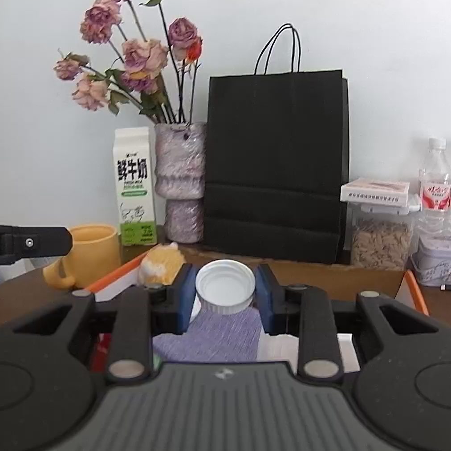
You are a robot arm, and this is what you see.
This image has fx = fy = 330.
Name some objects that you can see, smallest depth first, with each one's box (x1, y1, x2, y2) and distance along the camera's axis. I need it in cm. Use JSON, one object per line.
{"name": "purple cloth", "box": [153, 308, 262, 362], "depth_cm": 30.2}
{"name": "cardboard box", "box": [88, 248, 429, 315], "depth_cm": 37.5}
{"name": "yellow mug", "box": [43, 224, 121, 289], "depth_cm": 45.1}
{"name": "clear food jar", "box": [351, 205, 416, 270], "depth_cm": 48.0}
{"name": "black paper bag", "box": [204, 24, 349, 263], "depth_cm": 55.0}
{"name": "marbled flower vase", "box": [155, 123, 206, 244], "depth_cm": 62.2}
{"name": "milk carton", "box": [113, 127, 157, 246], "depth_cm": 62.5}

